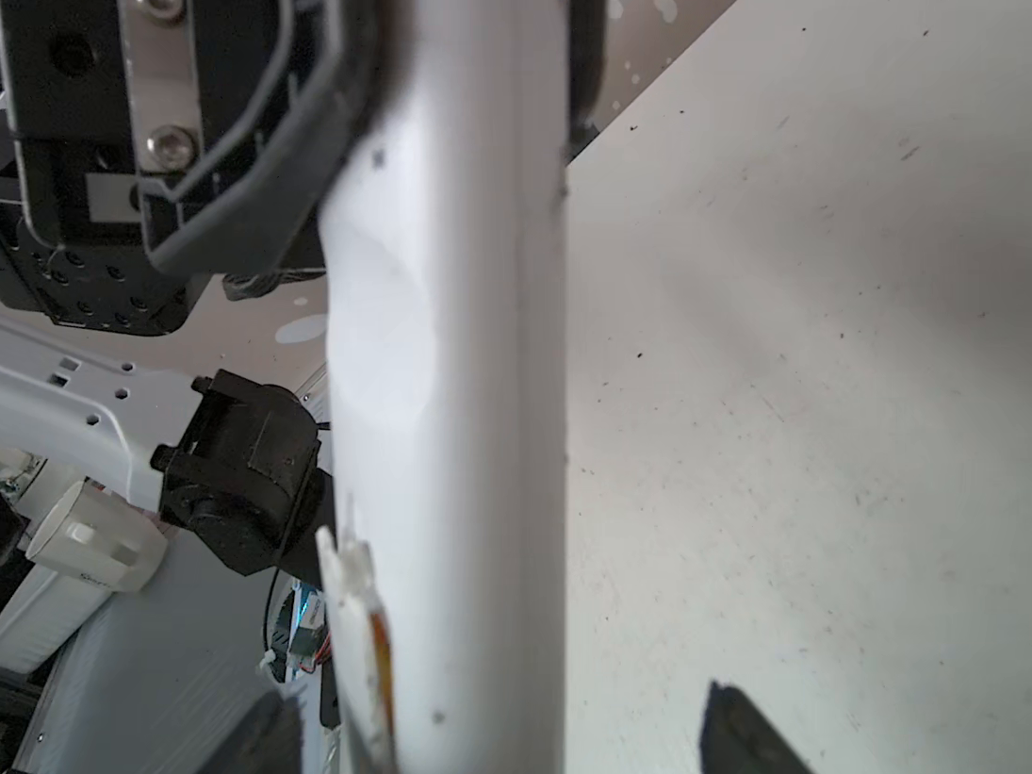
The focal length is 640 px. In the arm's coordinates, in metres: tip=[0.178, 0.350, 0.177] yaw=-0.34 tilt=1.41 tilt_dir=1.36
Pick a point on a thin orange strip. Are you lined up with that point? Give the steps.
Thin orange strip: pixel (381, 660)
Going straight down, the gripper lands at: (493, 717)
Gap right in the picture ≈ 0.001 m
Gap up in the picture ≈ -0.002 m
Picture right, in the arm's axes = (cos(yaw), sin(yaw)) = (cos(-0.34), sin(-0.34)) = (0.943, -0.333)
Picture up, in the arm's axes = (-sin(yaw), cos(yaw)) = (0.333, 0.943)
Move = gap right × picture right + gap up × picture up = 0.001 × (0.943, -0.333) + (-0.002) × (0.333, 0.943) = (0.000, -0.002) m
New position = tip + move = (0.178, 0.350) + (0.000, -0.002) = (0.178, 0.348) m
Length of the move = √(0.000² + (-0.002)²) = 0.002 m
Lined up (within 0.02 m)? 0.002 < 0.02, so yes
